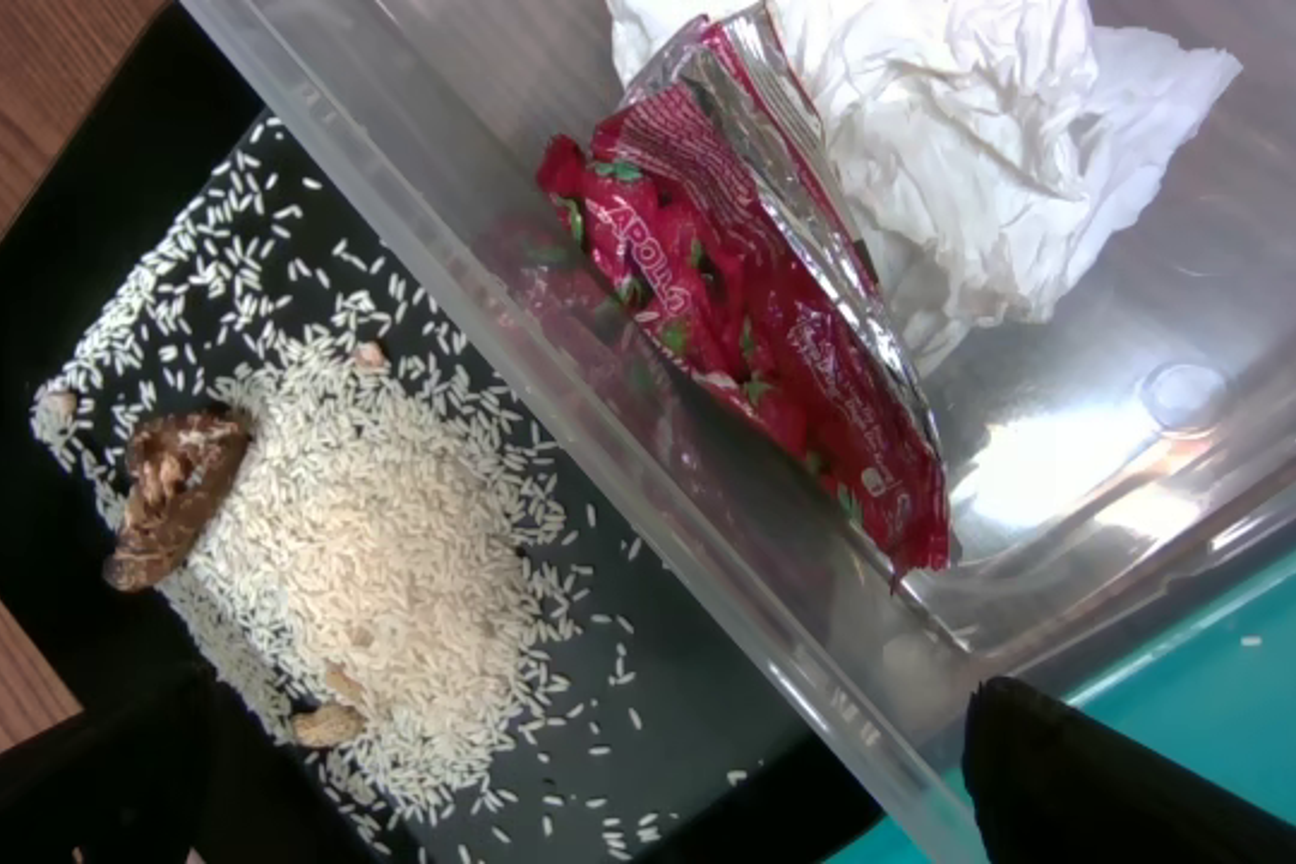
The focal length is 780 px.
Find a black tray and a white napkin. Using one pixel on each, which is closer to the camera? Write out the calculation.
Black tray: at (176, 109), depth ≈ 22.2 cm
White napkin: at (1009, 111), depth ≈ 15.9 cm
Compare the depths: 15.9 < 22.2
Closer to the camera: white napkin
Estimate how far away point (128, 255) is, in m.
0.25
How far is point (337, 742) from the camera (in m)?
0.26
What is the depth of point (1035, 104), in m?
0.16
